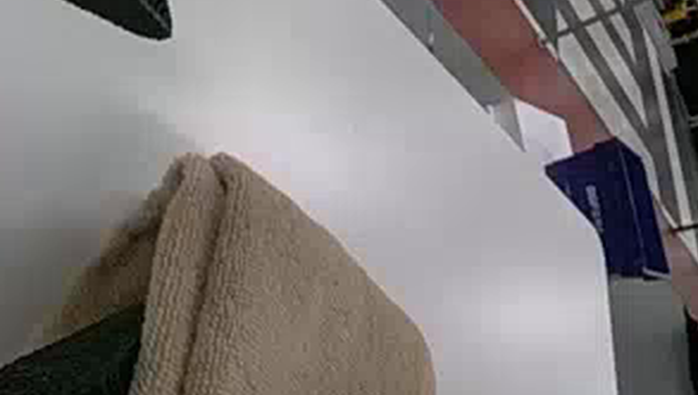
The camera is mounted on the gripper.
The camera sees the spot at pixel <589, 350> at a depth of 55.6 cm.
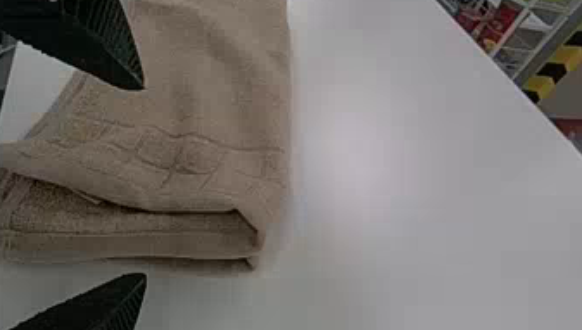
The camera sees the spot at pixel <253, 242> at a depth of 22.8 cm.
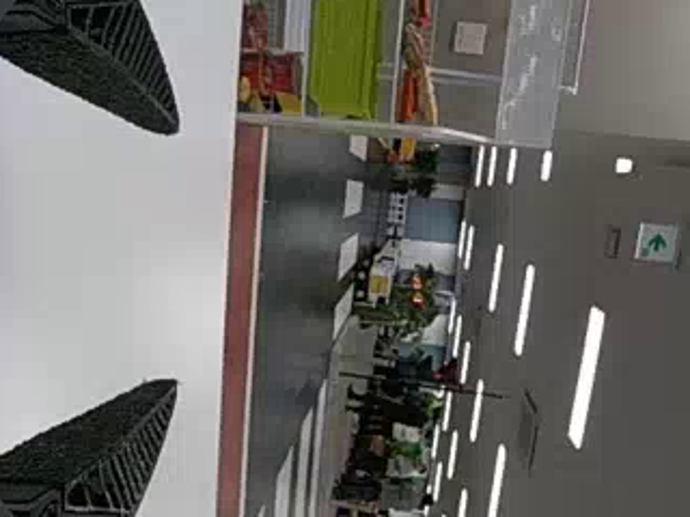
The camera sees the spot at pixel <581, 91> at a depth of 190.2 cm.
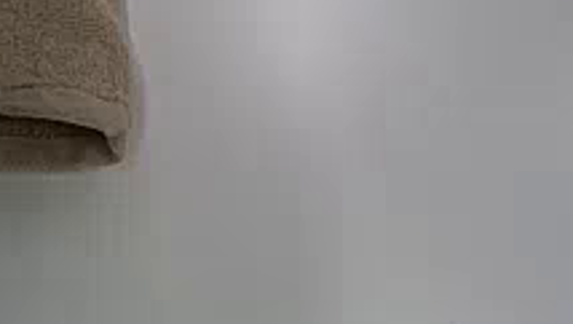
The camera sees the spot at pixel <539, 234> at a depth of 33.5 cm.
